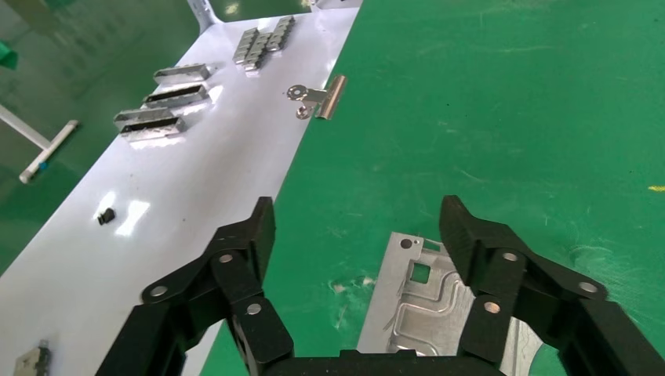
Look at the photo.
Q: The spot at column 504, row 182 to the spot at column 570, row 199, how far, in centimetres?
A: 4.8 centimetres.
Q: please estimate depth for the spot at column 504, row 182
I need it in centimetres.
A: 28.2 centimetres.
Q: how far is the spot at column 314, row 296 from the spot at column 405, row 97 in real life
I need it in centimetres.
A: 23.3 centimetres.
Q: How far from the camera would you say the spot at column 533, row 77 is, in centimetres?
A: 34.7 centimetres.
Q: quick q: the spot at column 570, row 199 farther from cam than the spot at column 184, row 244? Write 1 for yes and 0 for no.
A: 0
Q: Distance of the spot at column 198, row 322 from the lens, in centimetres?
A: 10.6 centimetres.
